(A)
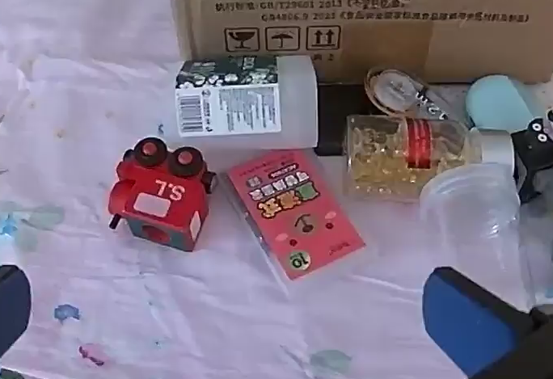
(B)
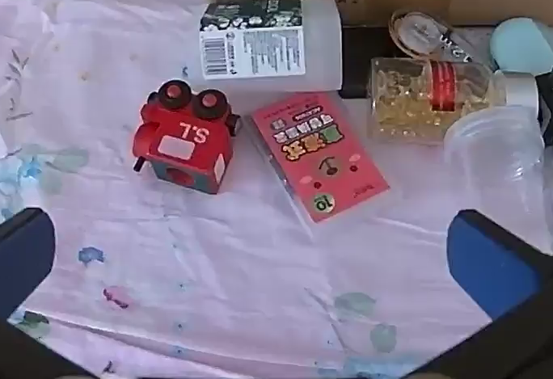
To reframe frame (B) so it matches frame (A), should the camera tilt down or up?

Up.

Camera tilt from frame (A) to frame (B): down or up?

Down.

